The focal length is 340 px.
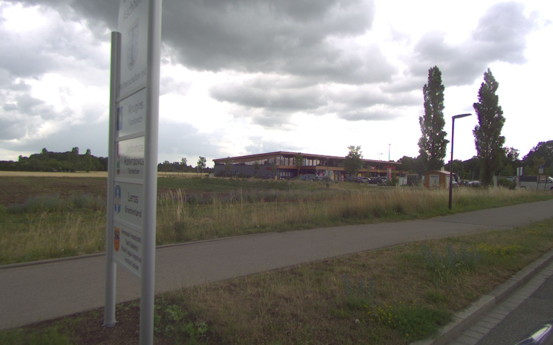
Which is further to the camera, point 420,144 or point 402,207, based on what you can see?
point 420,144

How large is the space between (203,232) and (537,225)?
30.8 feet

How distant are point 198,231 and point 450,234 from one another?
599 centimetres

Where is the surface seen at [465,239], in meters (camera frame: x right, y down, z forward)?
(3.97, 1.38, 7.52)

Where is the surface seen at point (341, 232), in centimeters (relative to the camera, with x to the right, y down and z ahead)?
(162, 145, 878)

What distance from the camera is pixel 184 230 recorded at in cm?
881

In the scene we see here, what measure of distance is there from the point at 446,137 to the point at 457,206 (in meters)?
39.9

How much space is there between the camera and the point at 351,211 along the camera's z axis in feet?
37.6

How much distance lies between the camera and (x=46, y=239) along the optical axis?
7.29 meters

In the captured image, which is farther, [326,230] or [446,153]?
[446,153]

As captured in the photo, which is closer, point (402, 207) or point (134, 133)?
point (134, 133)

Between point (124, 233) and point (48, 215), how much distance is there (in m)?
7.27

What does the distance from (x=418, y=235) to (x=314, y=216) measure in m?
3.12

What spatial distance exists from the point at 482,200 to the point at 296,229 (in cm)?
1506

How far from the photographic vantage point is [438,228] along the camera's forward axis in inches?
387

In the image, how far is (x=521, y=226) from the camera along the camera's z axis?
10.0 meters

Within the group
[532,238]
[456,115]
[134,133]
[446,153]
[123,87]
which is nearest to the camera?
[134,133]

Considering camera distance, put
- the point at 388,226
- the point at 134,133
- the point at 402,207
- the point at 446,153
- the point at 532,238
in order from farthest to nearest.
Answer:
1. the point at 446,153
2. the point at 402,207
3. the point at 388,226
4. the point at 532,238
5. the point at 134,133

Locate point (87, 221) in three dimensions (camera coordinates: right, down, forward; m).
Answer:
(-6.17, 1.54, 10.68)

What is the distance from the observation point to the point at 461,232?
8737 millimetres

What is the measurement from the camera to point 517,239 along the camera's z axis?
305 inches

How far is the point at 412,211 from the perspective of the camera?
532 inches

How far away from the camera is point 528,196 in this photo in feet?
83.4
